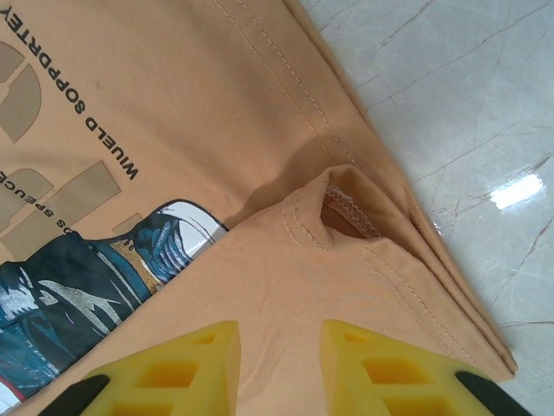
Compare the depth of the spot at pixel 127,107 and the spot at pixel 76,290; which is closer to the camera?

spot at pixel 127,107

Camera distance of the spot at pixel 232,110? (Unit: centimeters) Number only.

13

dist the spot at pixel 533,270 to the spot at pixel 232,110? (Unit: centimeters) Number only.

13

